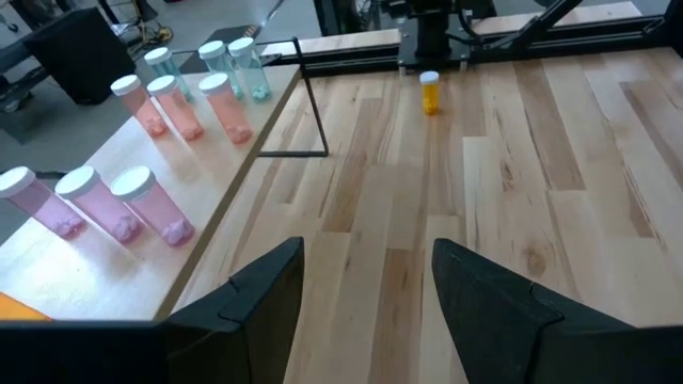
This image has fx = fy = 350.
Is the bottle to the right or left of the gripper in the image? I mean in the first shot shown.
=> left
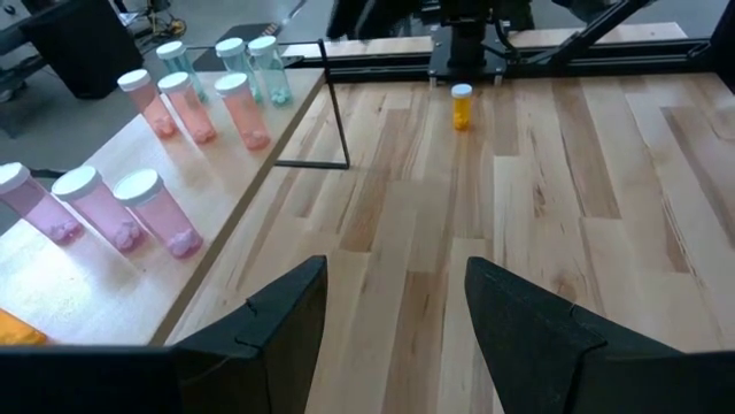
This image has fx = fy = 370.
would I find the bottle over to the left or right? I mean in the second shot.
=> left
